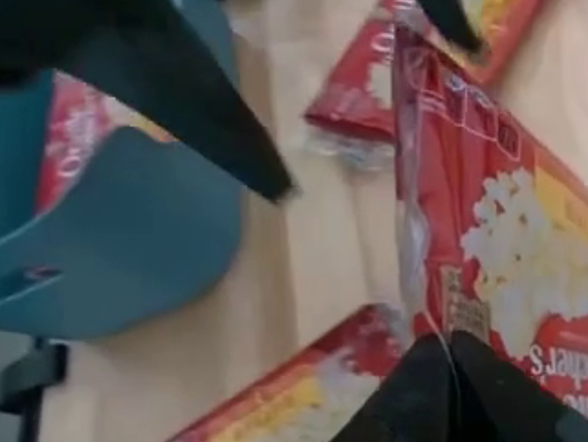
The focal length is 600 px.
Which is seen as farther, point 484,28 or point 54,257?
point 484,28

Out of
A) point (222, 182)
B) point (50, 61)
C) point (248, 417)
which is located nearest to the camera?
point (50, 61)

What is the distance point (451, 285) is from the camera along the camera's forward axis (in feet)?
0.357

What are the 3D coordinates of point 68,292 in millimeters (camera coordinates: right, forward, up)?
(-110, 311, -36)

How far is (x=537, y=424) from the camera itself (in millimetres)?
65

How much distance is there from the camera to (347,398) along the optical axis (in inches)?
10.14

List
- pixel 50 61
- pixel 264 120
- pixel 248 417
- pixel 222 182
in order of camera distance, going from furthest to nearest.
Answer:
1. pixel 264 120
2. pixel 222 182
3. pixel 248 417
4. pixel 50 61

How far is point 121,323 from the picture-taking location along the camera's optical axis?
1.180 feet

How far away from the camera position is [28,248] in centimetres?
27.1

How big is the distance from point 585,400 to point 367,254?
17.9cm

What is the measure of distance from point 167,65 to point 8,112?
348 millimetres

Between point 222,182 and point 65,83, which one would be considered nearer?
point 222,182

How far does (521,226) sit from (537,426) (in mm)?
78

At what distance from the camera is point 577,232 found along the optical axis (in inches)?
6.16

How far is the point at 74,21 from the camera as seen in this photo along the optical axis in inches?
5.54

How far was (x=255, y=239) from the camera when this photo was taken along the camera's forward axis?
351mm

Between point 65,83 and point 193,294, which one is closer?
point 193,294

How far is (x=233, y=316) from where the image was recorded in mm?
334

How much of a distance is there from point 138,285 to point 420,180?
238 mm

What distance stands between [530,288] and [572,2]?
0.241 m

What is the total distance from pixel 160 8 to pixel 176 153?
0.133 meters

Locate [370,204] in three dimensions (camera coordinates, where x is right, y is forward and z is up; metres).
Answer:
(0.042, 0.318, 0.009)

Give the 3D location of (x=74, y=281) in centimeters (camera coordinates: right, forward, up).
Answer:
(-10.4, 30.3, -3.0)
